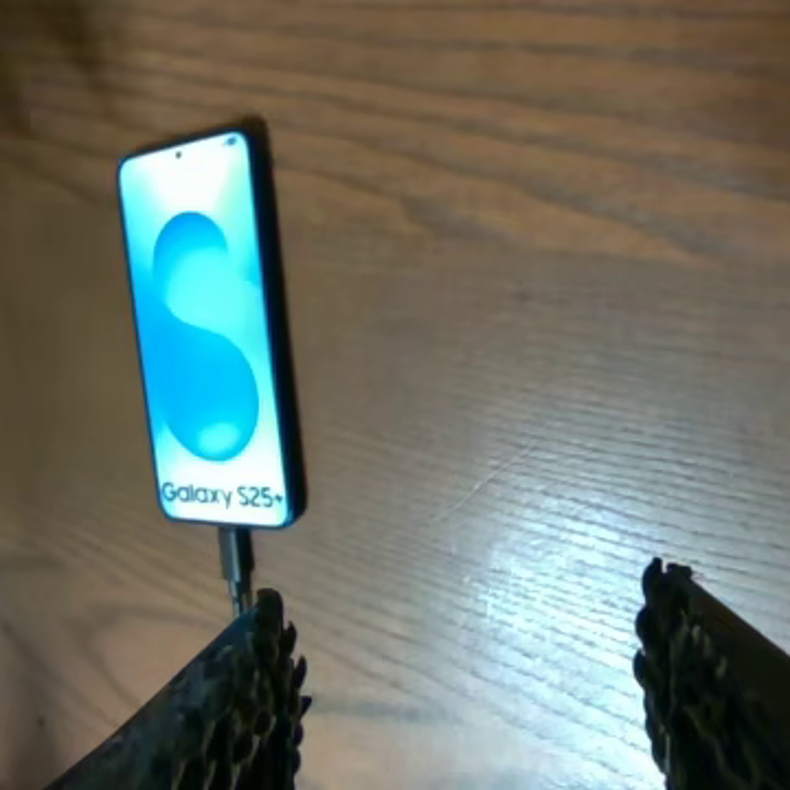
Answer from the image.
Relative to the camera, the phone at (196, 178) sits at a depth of 278 millimetres.
